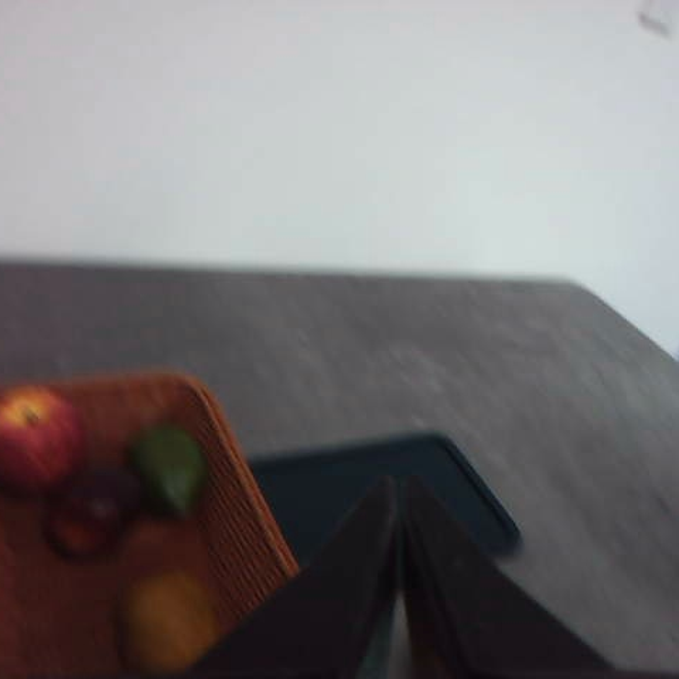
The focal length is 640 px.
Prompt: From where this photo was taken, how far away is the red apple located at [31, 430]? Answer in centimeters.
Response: 44.7 cm.

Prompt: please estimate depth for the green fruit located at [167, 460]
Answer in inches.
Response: 19.2 in.

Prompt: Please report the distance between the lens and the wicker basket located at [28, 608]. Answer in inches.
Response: 16.4 in.

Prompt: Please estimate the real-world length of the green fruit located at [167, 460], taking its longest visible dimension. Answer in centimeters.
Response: 7.0 cm.

